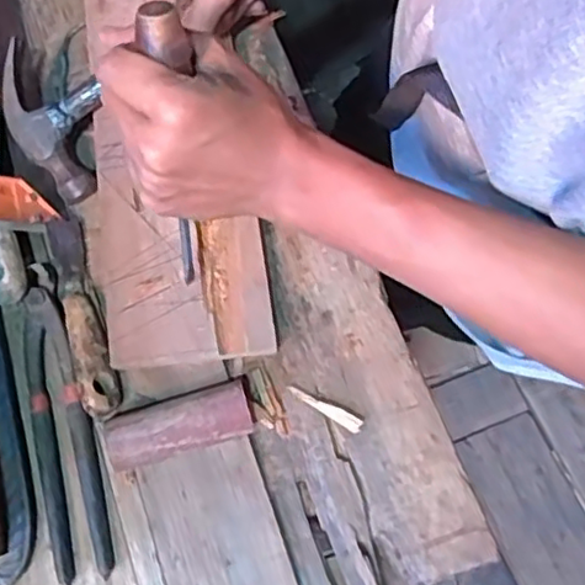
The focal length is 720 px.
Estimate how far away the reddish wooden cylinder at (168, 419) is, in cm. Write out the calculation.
Endpoints: (105, 450), (250, 405)
Physical span ≈ 10.5 cm
Apparent span = sqrt((250 - 105)^2 + (450 - 405)^2) = 152 px
Depth = focal length * physical span / apparent span = 720 * 10.5 / 152 = 49.7 cm
